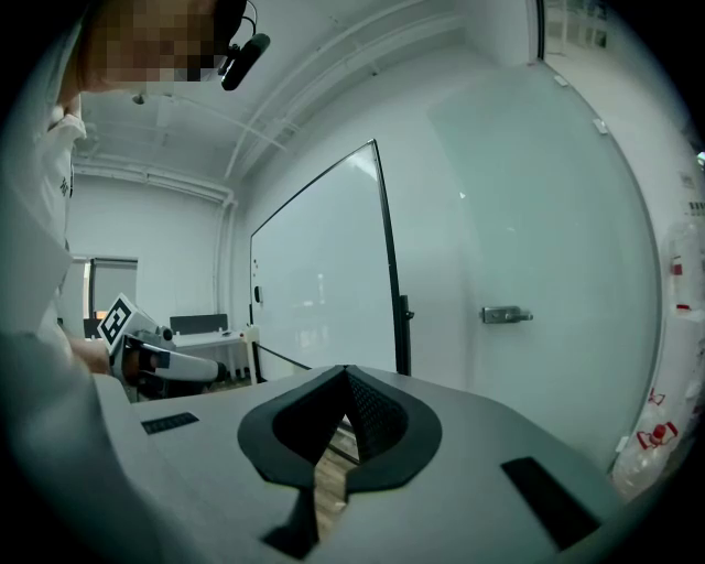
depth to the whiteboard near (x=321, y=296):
64.4 centimeters
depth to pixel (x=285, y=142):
191.1 centimeters
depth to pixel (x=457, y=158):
66.4 centimeters
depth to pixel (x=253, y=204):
224.9 centimeters
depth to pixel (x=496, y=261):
59.3 centimeters
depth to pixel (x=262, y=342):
103.4 centimeters
